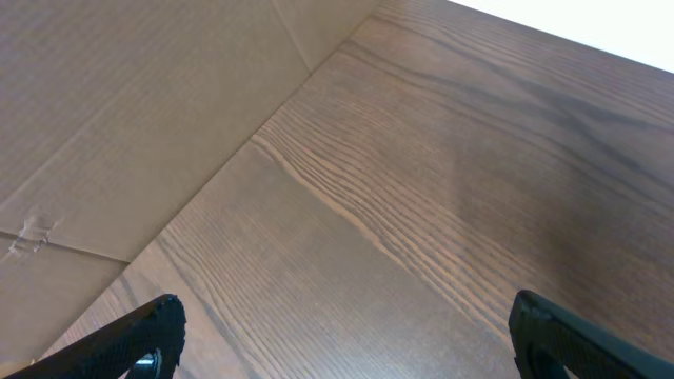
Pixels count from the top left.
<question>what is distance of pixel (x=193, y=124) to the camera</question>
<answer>approx. 0.422 m</answer>
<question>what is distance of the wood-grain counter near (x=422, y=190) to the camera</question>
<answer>approx. 0.394 m</answer>
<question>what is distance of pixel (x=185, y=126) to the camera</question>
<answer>approx. 0.417 m</answer>
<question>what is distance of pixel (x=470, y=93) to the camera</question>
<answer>approx. 0.429 m</answer>
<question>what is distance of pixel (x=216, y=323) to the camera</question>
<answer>approx. 0.395 m</answer>
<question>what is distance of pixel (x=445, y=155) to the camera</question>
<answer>approx. 0.404 m</answer>
